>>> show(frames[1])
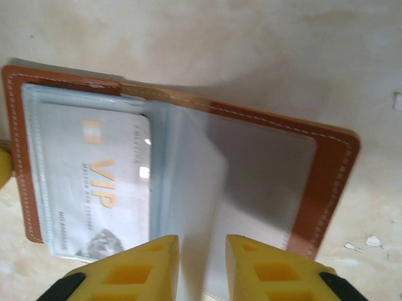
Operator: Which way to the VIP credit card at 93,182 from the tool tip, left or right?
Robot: left
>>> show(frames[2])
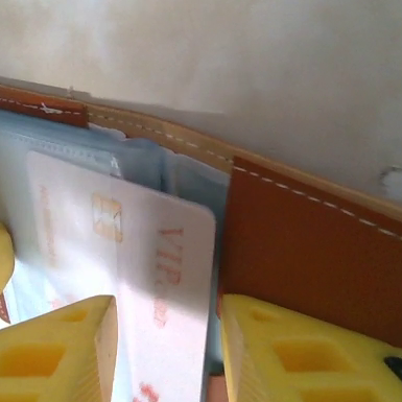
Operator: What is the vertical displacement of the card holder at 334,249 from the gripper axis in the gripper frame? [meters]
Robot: 0.025m up in the tool frame.
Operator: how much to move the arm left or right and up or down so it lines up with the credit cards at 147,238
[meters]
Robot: 0.005m to the left and 0.016m up, then it's aligned.
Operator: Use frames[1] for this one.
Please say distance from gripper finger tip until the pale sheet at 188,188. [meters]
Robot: Distance is 0.029m.
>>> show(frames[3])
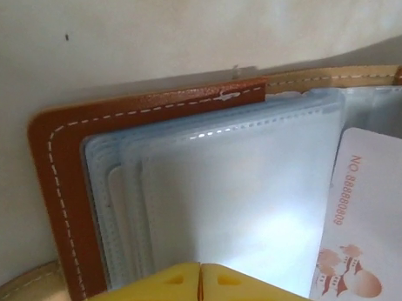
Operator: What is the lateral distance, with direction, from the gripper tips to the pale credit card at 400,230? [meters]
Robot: 0.061m to the right or so.
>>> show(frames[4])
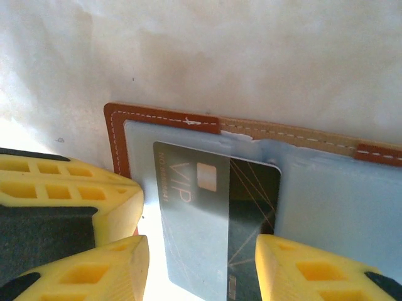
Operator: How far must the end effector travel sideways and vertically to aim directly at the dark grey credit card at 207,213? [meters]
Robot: The offset is 0.002m to the right and 0.005m up.
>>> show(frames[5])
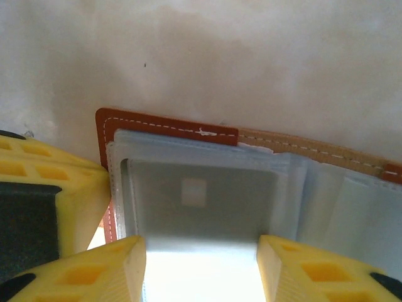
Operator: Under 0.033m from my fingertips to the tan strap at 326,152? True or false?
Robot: false
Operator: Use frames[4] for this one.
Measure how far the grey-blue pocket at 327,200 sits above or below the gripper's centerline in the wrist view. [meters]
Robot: Move 0.025m up.
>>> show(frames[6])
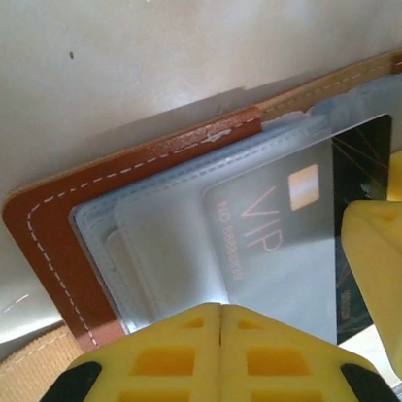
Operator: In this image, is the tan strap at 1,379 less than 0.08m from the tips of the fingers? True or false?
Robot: true
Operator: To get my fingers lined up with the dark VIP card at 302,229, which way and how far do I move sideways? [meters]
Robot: Close to 0.022m to the right.
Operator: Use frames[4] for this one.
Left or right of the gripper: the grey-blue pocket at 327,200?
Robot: Hmm, right.
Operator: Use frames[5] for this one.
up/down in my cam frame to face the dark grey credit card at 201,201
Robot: That's a move up.
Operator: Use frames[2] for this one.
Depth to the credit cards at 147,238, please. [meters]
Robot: Maybe 0.092m.
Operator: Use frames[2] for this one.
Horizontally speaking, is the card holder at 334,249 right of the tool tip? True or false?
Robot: true
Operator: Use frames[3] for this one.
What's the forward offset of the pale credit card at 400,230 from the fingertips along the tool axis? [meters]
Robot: Something like 0.014m.
